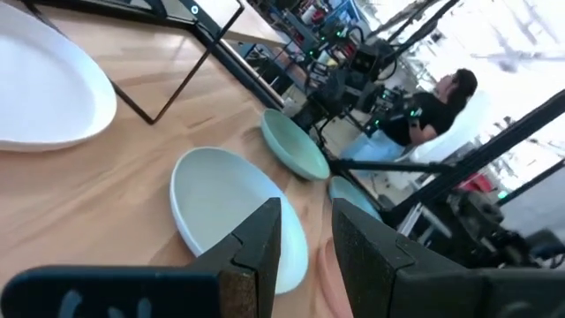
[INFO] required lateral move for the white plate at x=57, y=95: left
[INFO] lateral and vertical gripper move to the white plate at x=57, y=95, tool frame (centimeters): left by 23.7 and up by 2.1
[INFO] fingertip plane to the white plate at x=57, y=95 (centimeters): 19.1
